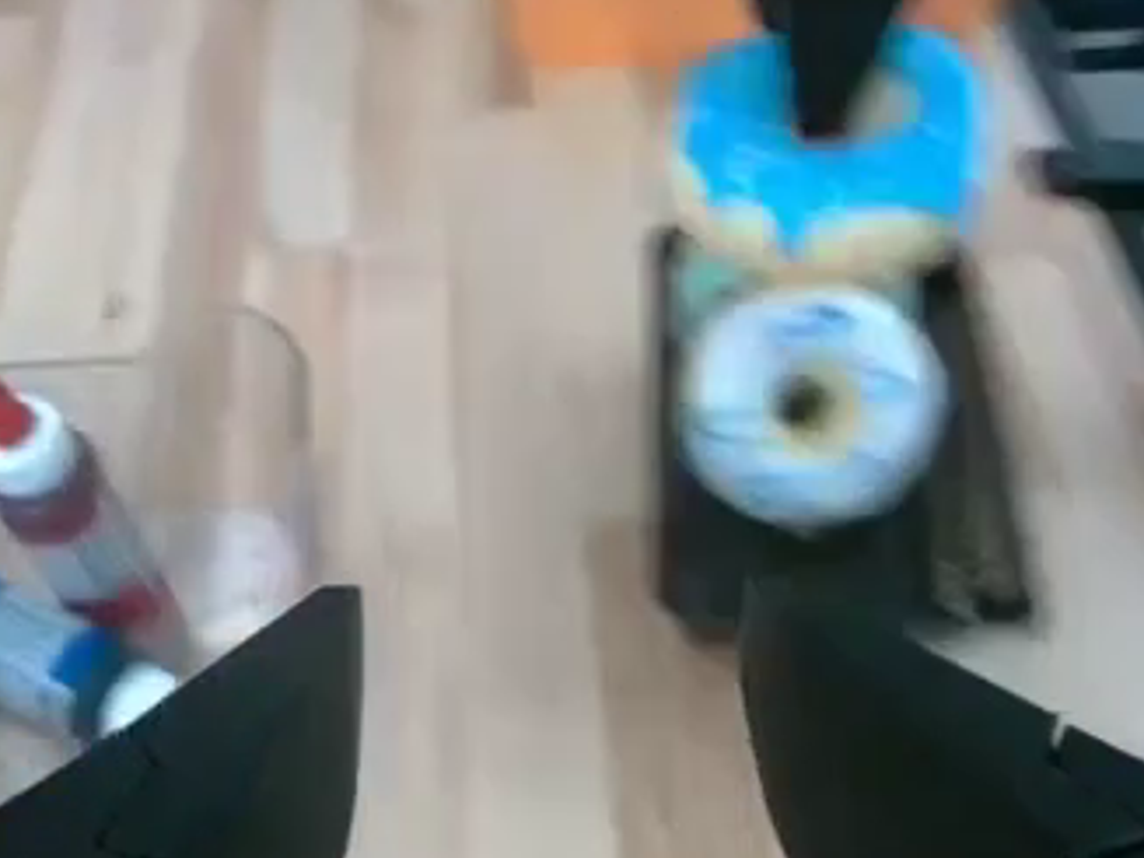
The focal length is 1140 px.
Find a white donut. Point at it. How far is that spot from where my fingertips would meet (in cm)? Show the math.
Where the fingertips would meet: at (567, 626), depth: about 11.0 cm
White donut: at (816, 376), depth: about 36.6 cm
Ahead = object depth - fingertip depth = 36.6 - 11.0 = 25.6 cm
Right of the fingertips: about 10.4 cm
Down from the fingertips: about -3.6 cm
Total distance = sqrt(ahead^2 + right^2 + down^2) = sqrt(25.6^2 + 10.4^2 + (-3.6)^2) = 27.9 cm
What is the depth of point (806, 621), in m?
0.094
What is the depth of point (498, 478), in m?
0.433
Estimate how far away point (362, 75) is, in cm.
57.5
